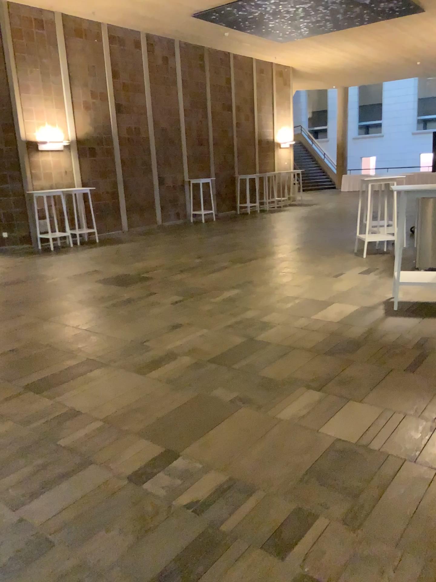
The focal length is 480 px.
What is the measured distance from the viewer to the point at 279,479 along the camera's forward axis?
7.68 feet

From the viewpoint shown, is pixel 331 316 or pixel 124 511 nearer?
pixel 124 511

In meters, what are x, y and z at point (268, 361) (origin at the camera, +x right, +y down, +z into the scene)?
(0.40, 0.60, 3.76)

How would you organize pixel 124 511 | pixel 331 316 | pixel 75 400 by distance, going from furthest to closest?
pixel 331 316
pixel 75 400
pixel 124 511

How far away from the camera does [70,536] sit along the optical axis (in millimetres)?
2047

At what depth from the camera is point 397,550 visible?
189cm

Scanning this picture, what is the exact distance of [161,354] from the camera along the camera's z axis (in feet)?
13.1

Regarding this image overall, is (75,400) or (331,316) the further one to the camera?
(331,316)

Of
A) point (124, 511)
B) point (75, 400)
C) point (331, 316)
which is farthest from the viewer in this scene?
point (331, 316)

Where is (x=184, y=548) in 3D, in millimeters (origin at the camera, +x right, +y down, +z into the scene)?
(-134, 1064, 1958)

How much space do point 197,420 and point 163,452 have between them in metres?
0.37

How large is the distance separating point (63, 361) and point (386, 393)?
98.3 inches

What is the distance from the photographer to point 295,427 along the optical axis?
2801 mm

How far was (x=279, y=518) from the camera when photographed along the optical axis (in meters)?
2.09

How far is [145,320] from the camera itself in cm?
485

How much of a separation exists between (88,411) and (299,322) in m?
2.24

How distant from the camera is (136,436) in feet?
9.14

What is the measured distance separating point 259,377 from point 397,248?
215 centimetres

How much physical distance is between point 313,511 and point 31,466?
147 cm

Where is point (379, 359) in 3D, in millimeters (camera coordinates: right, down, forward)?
(1233, 567, 3678)

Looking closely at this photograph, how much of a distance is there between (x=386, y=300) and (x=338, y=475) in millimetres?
2970

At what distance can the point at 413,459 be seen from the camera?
243 cm
